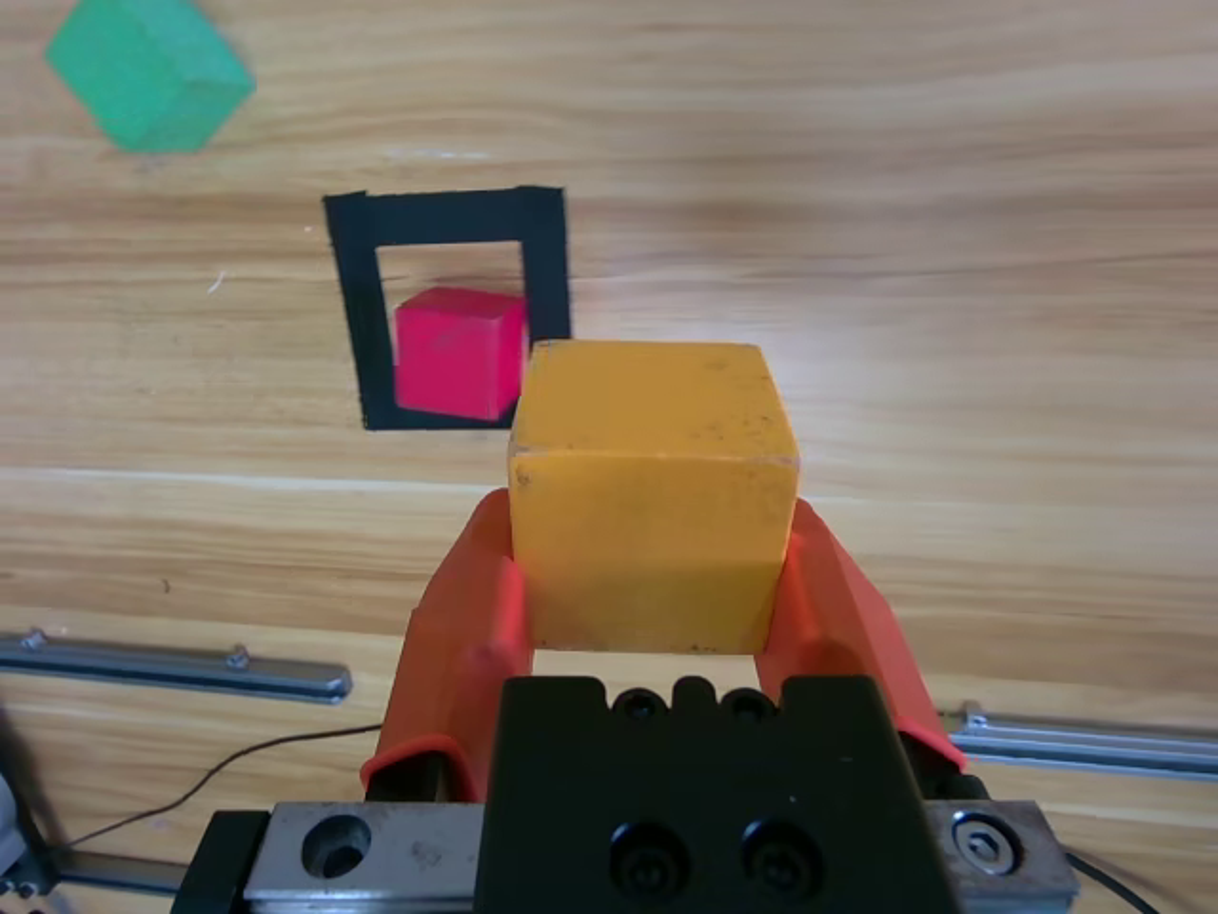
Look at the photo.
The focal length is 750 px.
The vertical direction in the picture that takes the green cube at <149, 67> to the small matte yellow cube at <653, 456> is down.
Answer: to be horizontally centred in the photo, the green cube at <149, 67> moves right.
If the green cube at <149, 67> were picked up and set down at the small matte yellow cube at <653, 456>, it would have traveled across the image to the right.
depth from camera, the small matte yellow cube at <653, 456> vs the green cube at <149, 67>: closer
